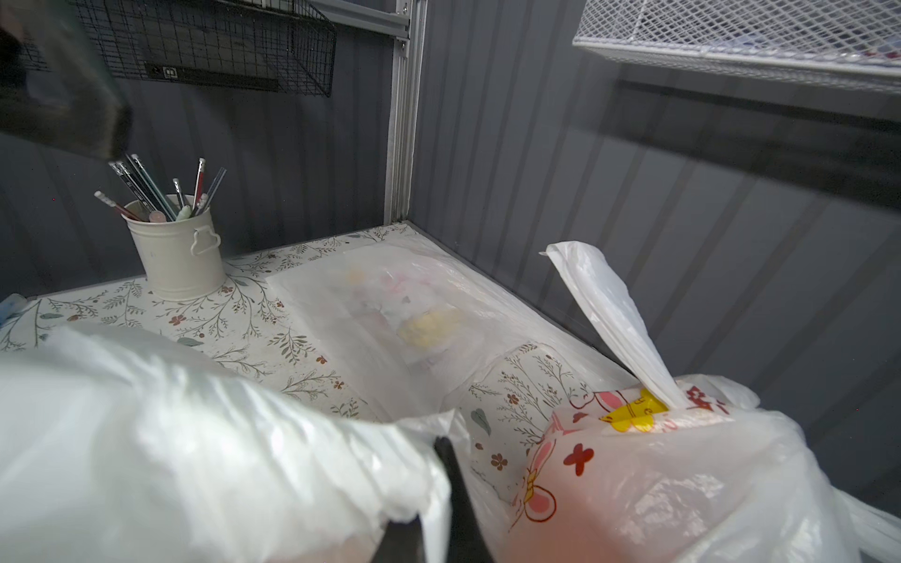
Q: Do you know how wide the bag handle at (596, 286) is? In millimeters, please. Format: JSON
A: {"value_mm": 33}
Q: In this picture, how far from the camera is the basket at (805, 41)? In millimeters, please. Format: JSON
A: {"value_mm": 221}
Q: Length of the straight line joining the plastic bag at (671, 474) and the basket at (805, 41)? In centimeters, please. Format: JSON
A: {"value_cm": 29.0}
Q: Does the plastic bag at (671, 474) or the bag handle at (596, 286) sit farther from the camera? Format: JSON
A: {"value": "bag handle"}
